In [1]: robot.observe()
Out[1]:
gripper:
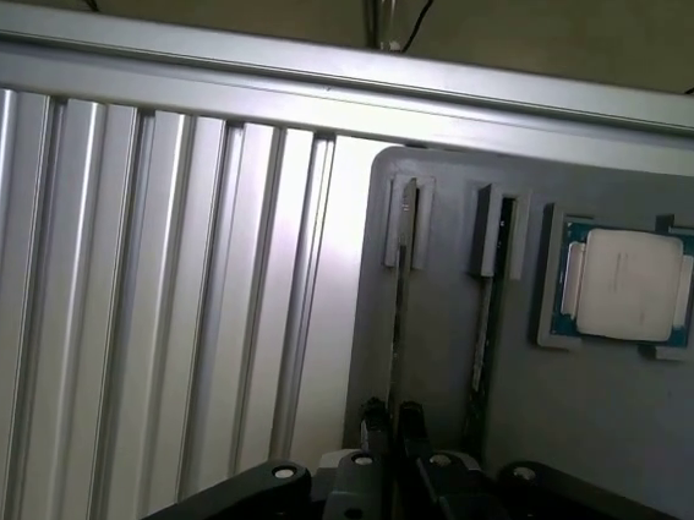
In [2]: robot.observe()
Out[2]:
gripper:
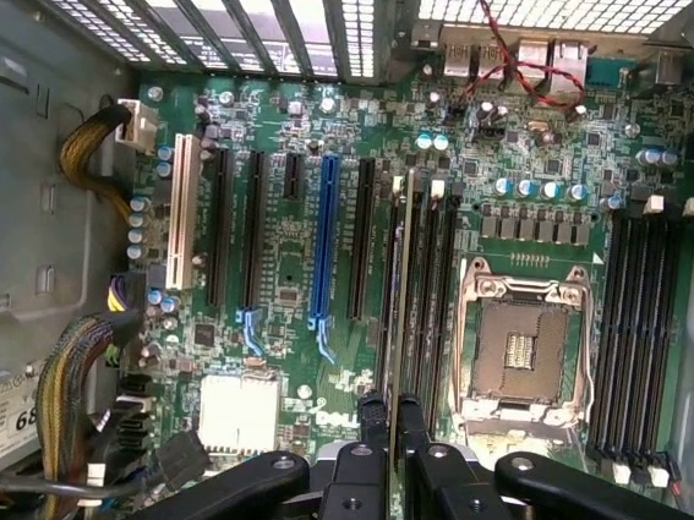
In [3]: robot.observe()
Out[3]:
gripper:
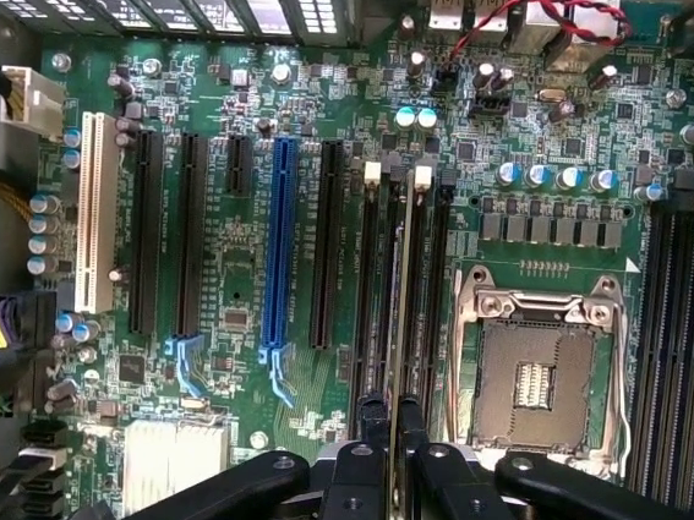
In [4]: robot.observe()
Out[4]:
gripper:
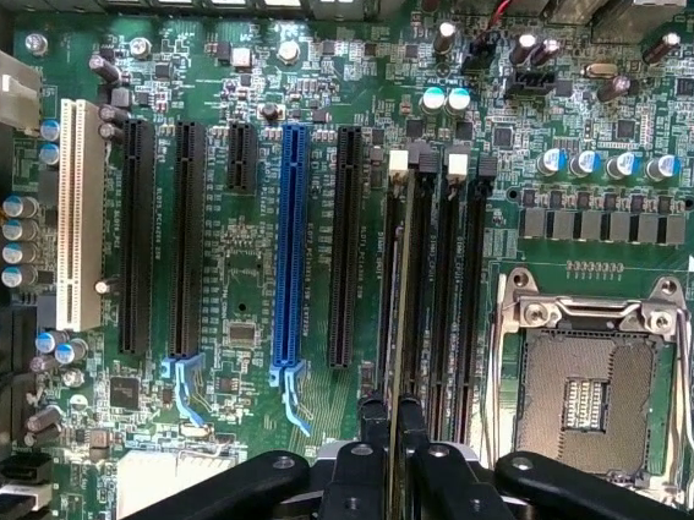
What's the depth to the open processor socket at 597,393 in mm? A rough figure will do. 182 millimeters
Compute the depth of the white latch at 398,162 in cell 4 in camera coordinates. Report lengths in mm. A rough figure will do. 168 millimeters
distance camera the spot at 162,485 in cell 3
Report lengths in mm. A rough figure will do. 212 millimeters
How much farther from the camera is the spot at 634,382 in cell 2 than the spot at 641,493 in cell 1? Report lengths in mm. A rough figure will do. 63 millimeters
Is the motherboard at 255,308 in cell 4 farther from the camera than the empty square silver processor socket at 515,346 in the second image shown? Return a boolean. False
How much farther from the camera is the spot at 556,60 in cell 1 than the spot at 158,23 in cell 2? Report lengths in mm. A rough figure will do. 832 millimeters
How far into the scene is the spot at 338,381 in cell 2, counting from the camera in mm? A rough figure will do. 278 millimeters
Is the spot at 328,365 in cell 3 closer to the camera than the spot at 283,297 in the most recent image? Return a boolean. False
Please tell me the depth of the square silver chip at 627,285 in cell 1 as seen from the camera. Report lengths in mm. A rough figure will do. 190 millimeters
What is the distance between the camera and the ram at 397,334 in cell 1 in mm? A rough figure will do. 206 millimeters
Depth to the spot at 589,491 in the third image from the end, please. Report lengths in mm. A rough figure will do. 90 millimeters
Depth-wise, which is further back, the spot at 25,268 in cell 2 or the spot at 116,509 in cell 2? The spot at 116,509 in cell 2
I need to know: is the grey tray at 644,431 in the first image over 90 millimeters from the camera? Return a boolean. True
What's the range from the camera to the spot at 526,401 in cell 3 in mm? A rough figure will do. 210 millimeters
